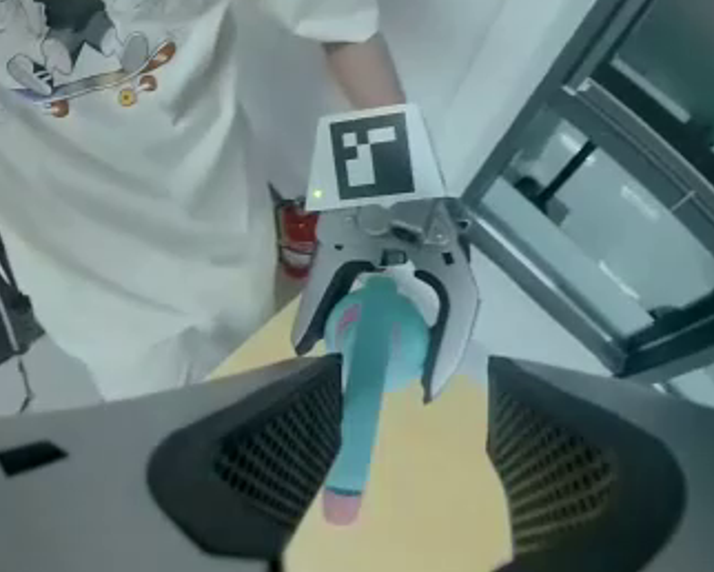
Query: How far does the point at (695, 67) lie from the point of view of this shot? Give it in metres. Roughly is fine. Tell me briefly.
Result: Relative to the camera, the point at (695, 67) sits at a depth of 0.51 m.
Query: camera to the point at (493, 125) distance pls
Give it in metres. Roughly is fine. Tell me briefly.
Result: Measured from the camera, the point at (493, 125) is 0.63 m away.
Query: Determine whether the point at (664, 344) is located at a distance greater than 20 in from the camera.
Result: Yep
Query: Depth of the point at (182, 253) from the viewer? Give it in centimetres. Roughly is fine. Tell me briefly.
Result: Measured from the camera, the point at (182, 253) is 36 cm away.
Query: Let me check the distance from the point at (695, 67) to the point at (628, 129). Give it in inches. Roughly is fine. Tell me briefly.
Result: The point at (695, 67) and the point at (628, 129) are 15 in apart.
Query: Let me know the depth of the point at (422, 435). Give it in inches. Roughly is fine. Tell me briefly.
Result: The point at (422, 435) appears at a camera distance of 24 in.
